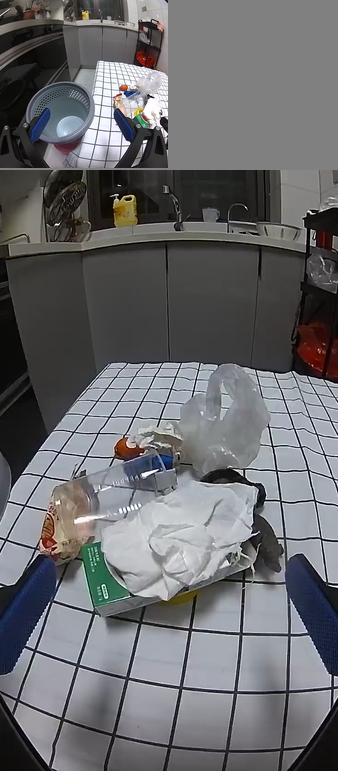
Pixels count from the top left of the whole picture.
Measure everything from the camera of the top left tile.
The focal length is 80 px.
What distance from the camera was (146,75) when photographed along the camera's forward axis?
1.381 ft

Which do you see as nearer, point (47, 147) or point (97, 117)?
point (97, 117)

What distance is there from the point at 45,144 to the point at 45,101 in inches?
14.22

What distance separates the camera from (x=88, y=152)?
0.15m

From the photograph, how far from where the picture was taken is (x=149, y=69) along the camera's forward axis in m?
0.49

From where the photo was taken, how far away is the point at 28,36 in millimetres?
266

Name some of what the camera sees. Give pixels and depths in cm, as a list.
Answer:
- bench (108,129): 20.4 cm
- blue scrap (130,93): 29.3 cm

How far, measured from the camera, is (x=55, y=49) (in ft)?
1.75

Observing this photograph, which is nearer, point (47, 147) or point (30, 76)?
point (30, 76)

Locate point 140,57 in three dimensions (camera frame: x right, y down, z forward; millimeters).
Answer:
(728, -344, 797)

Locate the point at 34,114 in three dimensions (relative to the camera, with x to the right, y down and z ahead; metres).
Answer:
(-0.210, 0.126, 0.270)

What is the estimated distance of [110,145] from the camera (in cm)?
16.3

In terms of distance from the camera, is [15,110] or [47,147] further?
[47,147]

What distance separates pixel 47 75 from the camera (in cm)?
48.0

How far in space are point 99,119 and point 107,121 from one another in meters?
0.03

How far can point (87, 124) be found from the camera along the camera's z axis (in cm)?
20.4

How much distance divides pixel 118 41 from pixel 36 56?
106.3 centimetres

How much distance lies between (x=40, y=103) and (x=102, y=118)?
282mm
